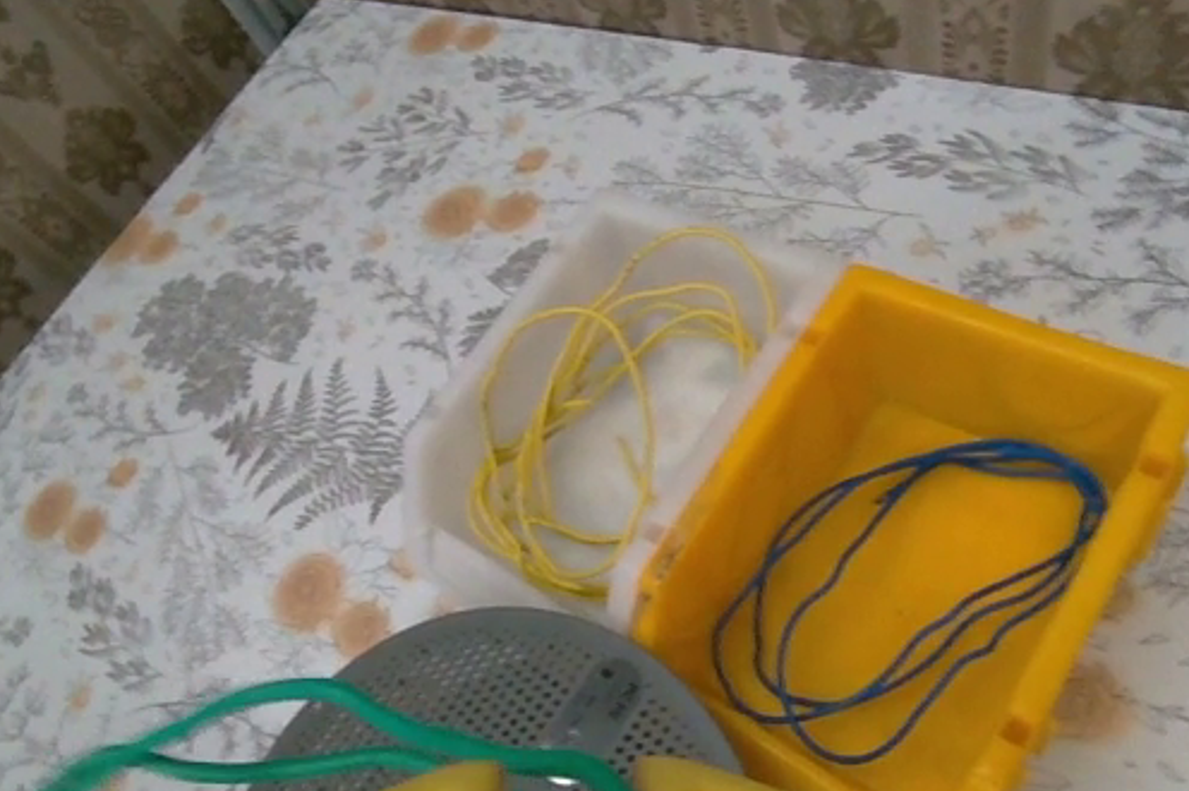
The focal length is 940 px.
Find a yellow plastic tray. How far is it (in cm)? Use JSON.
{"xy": [900, 370], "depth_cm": 35.7}
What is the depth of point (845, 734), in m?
0.328
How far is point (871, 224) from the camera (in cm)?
44.1
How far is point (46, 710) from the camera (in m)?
0.490
